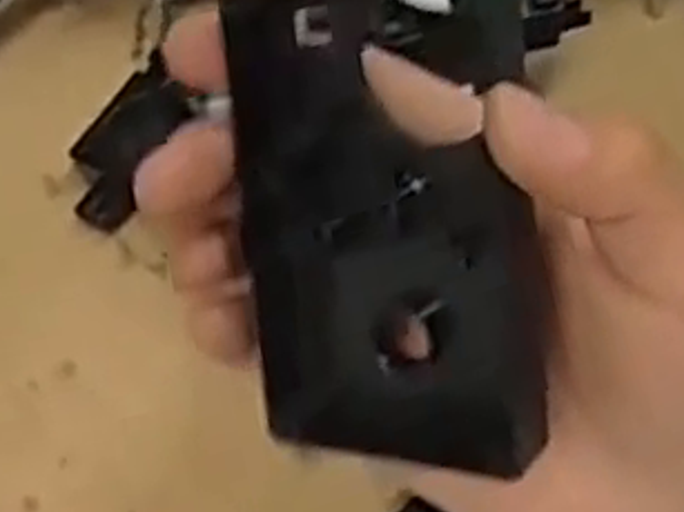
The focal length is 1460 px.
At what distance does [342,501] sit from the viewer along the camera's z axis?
0.433m

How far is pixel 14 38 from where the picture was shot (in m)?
0.508

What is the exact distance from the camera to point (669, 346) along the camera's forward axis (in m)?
0.277

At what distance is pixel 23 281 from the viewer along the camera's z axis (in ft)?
1.526

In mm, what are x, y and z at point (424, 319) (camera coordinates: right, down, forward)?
(17, 13, 307)

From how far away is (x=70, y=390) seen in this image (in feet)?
1.475

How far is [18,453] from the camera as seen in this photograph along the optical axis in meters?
0.443

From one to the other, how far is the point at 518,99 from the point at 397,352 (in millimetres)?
72

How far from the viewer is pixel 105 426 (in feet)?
1.458

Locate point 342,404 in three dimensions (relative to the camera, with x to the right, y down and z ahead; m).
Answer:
(0.000, 0.032, 0.316)

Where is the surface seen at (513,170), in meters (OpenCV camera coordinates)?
(0.031, -0.016, 0.263)

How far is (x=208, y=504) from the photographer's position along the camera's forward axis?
0.435m

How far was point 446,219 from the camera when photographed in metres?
0.298
